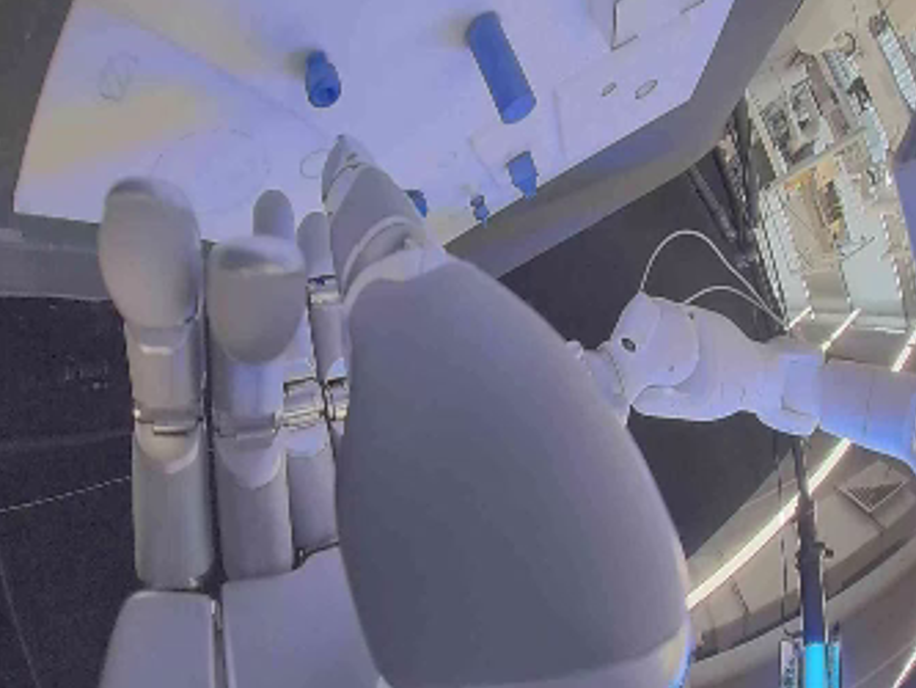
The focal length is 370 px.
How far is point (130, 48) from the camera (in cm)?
9.8
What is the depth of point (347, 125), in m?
0.191
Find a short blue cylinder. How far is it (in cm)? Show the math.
Pixel: (488, 42)
Endpoints: (476, 16), (522, 116)
Size in pixels = √((522 − 476)² + (116 − 16)²) = 110 px
Real size ≈ 4.4 cm
Distance from the camera = focal length × real size / size in pixels = 370 × 4.4 / 110 = 14.8 cm
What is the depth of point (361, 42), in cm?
14.6
